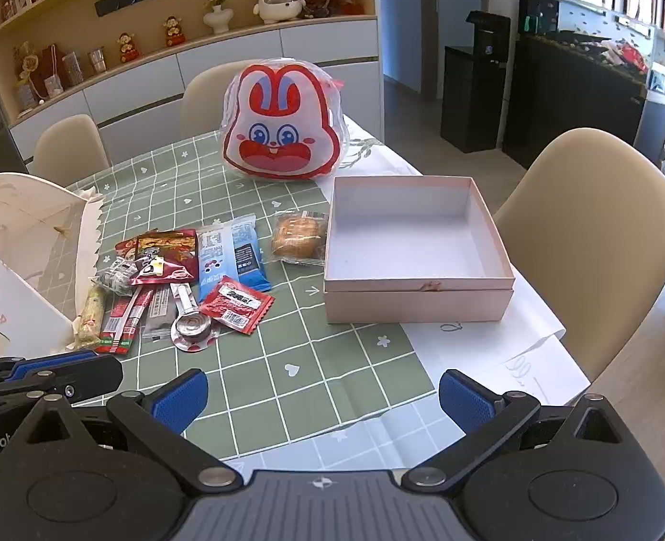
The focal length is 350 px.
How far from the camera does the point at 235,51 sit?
121.9 centimetres

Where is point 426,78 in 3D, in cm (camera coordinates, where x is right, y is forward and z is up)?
(88.1, 289.5, 177.8)

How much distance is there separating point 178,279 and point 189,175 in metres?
0.32

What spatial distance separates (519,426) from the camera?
0.226 feet

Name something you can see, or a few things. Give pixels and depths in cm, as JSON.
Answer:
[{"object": "pink box", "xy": [418, 306], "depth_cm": 36.9}, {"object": "silver-foil snack", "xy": [191, 325], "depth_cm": 38.5}, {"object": "green-checked worktop", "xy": [270, 385], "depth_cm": 34.4}, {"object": "blue packet", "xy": [232, 256], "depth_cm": 46.5}, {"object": "rabbit-face bag", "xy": [282, 122], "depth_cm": 53.7}, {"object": "wrapped pastry", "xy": [296, 242], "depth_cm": 44.7}]

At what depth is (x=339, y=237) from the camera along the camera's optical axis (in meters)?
0.49

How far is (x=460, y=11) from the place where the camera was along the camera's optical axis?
2.21 metres

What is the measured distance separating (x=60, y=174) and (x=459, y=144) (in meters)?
2.36

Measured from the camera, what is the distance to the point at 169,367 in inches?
14.24

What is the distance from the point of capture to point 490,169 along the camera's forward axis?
213.9cm

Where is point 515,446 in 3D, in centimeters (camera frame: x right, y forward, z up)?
(4.3, 6.8, -4.0)

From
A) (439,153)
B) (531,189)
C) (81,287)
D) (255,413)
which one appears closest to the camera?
(255,413)

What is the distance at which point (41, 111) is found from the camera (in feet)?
3.38

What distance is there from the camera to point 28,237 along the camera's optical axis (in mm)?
585

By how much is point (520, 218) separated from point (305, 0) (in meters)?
1.38

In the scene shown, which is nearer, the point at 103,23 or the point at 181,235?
the point at 181,235

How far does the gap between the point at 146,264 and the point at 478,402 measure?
1.542 feet

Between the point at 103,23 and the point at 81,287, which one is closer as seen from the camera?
the point at 81,287
